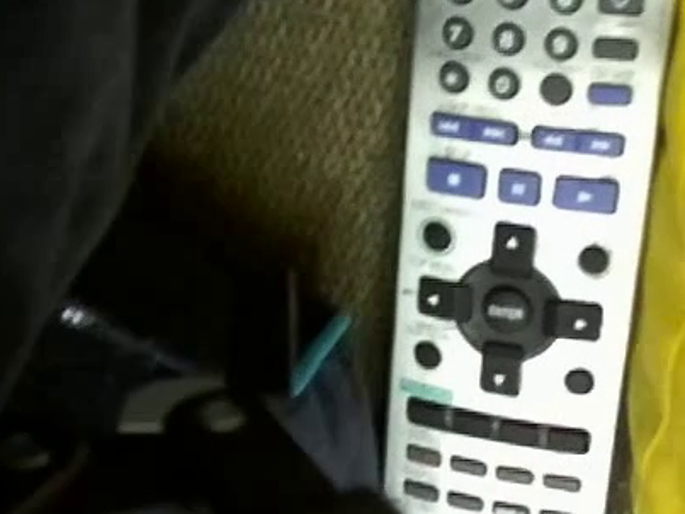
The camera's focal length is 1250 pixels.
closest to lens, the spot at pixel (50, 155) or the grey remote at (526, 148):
spot at pixel (50, 155)
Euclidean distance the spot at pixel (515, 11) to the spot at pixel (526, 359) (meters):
0.08
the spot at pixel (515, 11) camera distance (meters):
0.25
